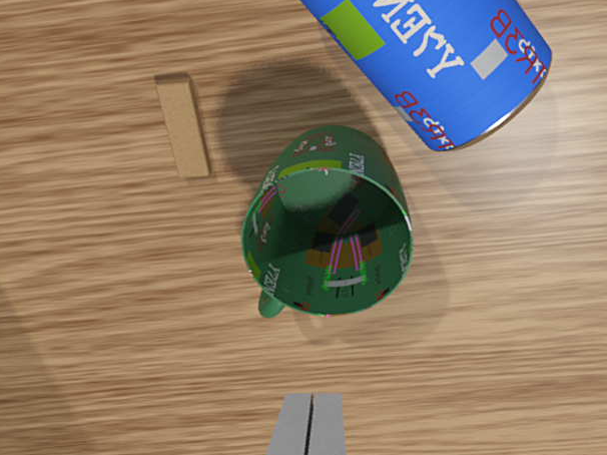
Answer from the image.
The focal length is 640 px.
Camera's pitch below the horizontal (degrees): 60 deg
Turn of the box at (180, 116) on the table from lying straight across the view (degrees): 82 deg
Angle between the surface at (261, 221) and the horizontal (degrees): 84 deg
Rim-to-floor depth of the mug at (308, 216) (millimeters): 73 millimetres
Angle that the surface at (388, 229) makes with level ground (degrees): 82 deg
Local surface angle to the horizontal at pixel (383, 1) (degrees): 8 deg
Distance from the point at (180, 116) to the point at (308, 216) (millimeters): 92 millimetres
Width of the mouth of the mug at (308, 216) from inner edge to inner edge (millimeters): 82 millimetres
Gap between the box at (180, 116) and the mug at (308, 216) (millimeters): 36 millimetres
